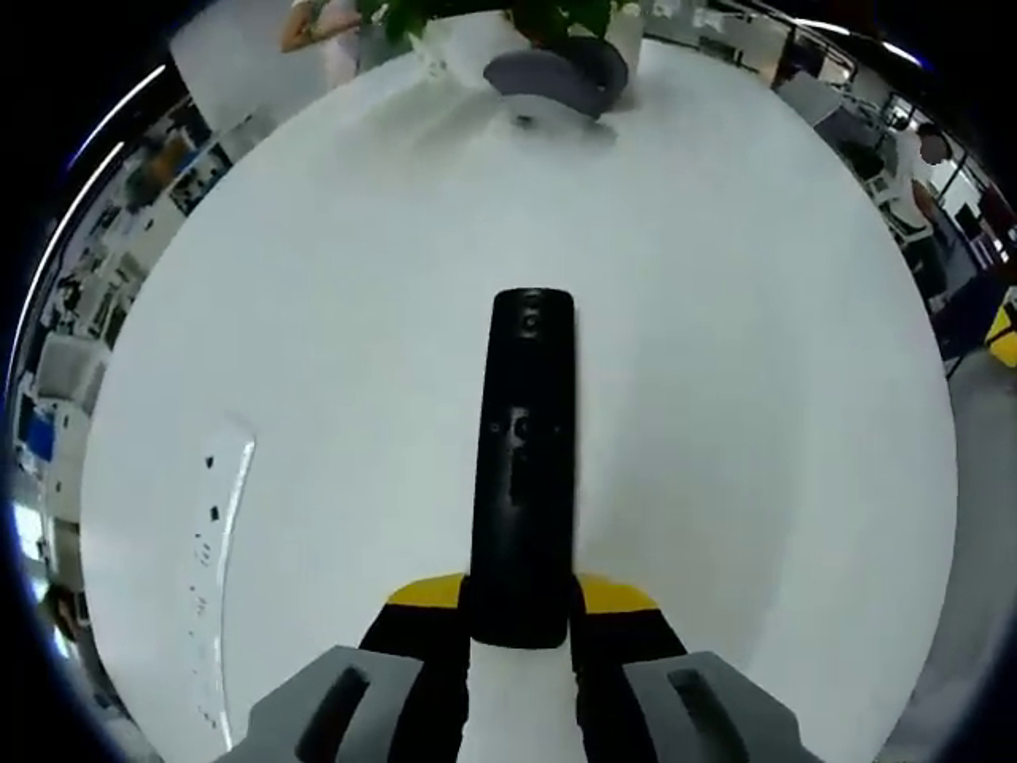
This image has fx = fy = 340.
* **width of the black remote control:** 0.034 meters
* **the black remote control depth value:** 0.102 meters
